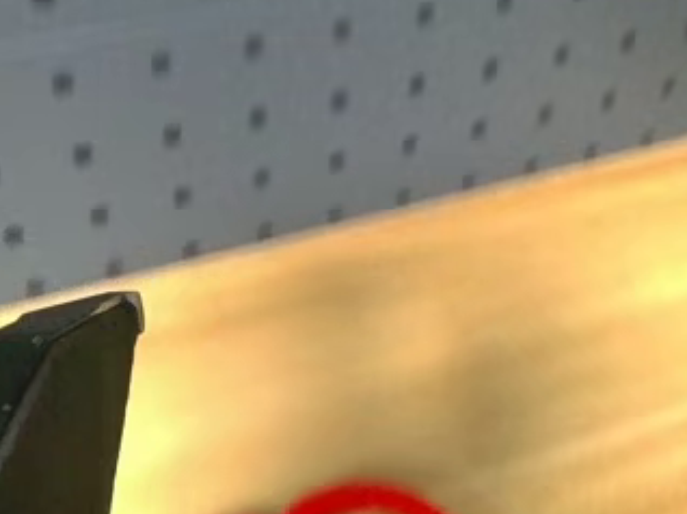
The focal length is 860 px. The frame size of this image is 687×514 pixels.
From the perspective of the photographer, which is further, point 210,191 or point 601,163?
point 601,163

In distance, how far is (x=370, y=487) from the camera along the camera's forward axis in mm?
226

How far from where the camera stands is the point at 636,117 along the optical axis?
0.29m

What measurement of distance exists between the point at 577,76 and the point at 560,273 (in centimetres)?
6.3

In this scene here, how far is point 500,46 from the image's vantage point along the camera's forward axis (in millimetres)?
249

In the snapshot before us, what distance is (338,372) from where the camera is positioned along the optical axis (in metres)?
0.25

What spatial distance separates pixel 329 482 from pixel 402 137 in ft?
0.35

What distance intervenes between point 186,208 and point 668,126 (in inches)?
6.72

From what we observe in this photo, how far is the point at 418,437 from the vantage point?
242mm

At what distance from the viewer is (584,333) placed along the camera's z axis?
0.865 ft

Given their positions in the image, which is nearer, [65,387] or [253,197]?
[65,387]

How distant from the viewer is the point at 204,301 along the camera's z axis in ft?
0.88

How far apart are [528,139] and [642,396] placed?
0.298 ft

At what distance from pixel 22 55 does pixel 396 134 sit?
0.11 m

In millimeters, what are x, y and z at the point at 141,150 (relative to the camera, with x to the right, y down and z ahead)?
(-56, -30, 237)

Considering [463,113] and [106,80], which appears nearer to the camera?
[106,80]

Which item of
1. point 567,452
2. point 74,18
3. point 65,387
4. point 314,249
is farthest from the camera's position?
point 314,249

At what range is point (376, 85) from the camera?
0.24 m

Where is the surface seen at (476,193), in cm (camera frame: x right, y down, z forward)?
(4.6, -2.2, 29.6)

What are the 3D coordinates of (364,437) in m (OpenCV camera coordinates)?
(0.006, 0.051, 0.242)

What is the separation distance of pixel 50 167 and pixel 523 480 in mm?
155

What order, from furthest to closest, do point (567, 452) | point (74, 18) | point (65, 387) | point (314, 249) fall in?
point (314, 249) > point (567, 452) > point (74, 18) > point (65, 387)

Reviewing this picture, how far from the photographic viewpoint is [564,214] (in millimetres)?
292
